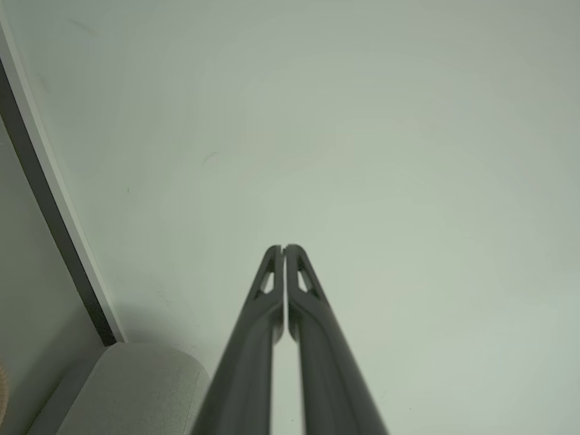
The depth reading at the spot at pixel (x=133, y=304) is 72.7 centimetres.
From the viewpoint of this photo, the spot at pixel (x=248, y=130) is 53.2 centimetres away.
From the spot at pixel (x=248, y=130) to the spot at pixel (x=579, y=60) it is 56.4 centimetres.
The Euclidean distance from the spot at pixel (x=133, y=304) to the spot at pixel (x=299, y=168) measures 54.8 centimetres.
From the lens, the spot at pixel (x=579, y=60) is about 49.0 centimetres away.
